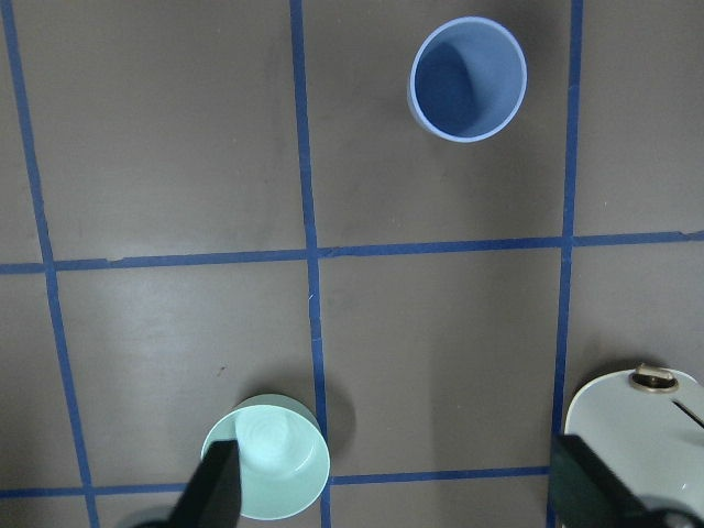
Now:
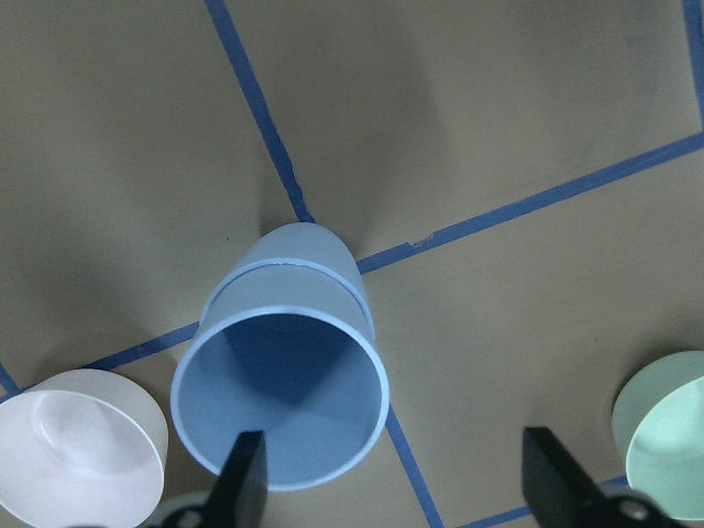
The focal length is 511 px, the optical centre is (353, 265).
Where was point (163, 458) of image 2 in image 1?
out of view
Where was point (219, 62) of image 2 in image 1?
[12, 107]
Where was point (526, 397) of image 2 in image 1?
[168, 395]
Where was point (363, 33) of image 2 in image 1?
[105, 120]
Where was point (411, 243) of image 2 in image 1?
[109, 260]
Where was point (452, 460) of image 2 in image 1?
[108, 428]
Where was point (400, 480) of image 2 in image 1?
[67, 432]
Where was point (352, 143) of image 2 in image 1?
[84, 183]
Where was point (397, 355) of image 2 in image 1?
[84, 335]
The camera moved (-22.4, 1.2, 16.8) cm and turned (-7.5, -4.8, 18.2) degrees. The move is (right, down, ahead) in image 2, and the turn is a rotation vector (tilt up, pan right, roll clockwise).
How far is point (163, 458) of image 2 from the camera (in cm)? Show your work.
Same point in image 1: out of view, so can't triangulate
Estimated depth ≈ 33.9 cm
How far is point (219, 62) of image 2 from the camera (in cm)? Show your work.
Same point in image 1: (12, 107)
Lens distortion: small
Corrected for the turn = (12, 107) rotated by (7.5, 4.8, -18.2) degrees = (19, 151)
Shift in x = 19 − 219 = -200 px
Pixels from centre = 19 − 353 = -334 px
Depth = (focal length × move right − pixels from centre × move ahead) / shift = (511 × (-22.4) − (-334) × 16.8) / (-200) = (-11446.4 − (-5611.2)) / (-200) = -5835.2 / (-200) = 29.2 cm
